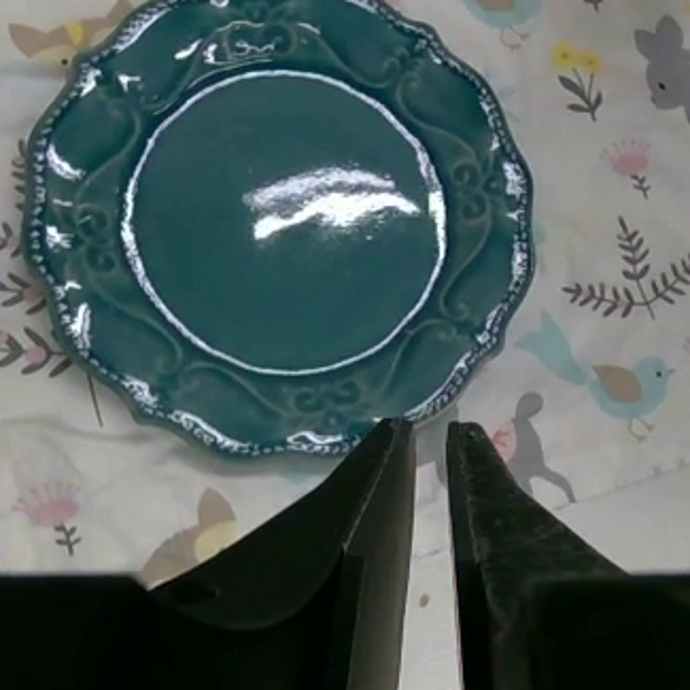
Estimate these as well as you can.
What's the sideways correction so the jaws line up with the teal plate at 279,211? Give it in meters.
To line the gripper up with the teal plate at 279,211, it needs to move 0.070 meters left.

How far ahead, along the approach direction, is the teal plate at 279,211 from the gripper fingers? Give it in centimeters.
The approach depth from the fingertips to the teal plate at 279,211 is about 18.6 centimeters.

